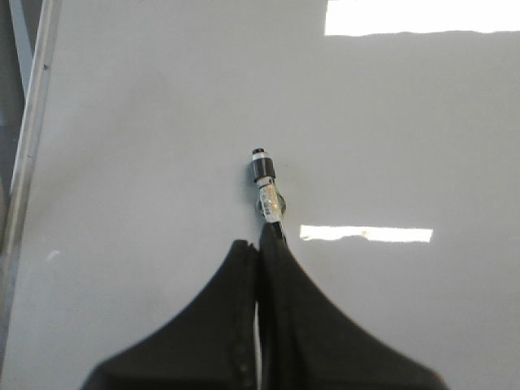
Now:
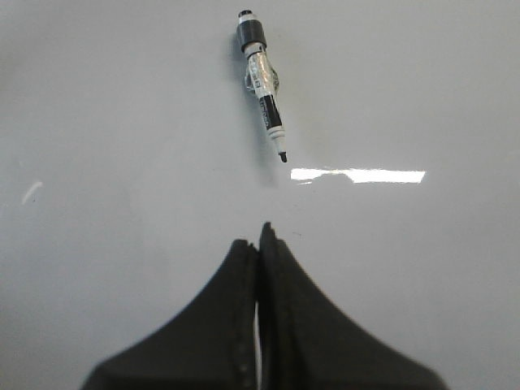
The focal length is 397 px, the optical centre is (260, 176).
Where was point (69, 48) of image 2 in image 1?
[108, 174]
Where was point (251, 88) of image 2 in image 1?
[261, 212]
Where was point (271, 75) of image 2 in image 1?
[279, 201]
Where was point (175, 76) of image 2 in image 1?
[196, 199]
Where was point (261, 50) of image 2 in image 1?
[270, 183]
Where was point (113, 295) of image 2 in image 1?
out of view
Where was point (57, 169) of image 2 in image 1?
[90, 280]
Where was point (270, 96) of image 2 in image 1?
[278, 222]
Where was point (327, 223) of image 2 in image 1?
hidden
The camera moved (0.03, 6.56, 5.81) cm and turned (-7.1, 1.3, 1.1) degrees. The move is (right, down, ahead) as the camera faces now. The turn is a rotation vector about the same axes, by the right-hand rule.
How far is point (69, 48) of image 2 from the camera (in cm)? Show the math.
Match in image 1: (108, 174)
Lens distortion: small
Corrected for the turn = (108, 174) rotated by (7.1, -1.3, -1.1) degrees = (96, 127)
Shift in y = 127 - 48 = 79 px
Pixels from centre = 127 - 176 = -49 px
Depth = (focal length * move down - pixels from centre * move ahead) / shift = (397 * 6.56 - (-49) * 5.81) / 79 = (2604.32 - (-284.69)) / 79 = 2889.01 / 79 = 36.6 cm
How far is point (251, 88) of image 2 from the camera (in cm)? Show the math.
Match in image 1: (261, 212)
Lens distortion: small
Corrected for the turn = (261, 212) rotated by (7.1, -1.3, -1.1) degrees = (252, 163)
Shift in y = 163 - 88 = 75 px
Pixels from centre = 163 - 176 = -13 px
Depth = (focal length * move down - pixels from centre * move ahead) / shift = (397 * 6.56 - (-13) * 5.81) / 75 = (2604.32 - (-75.53)) / 75 = 2679.85 / 75 = 35.7 cm
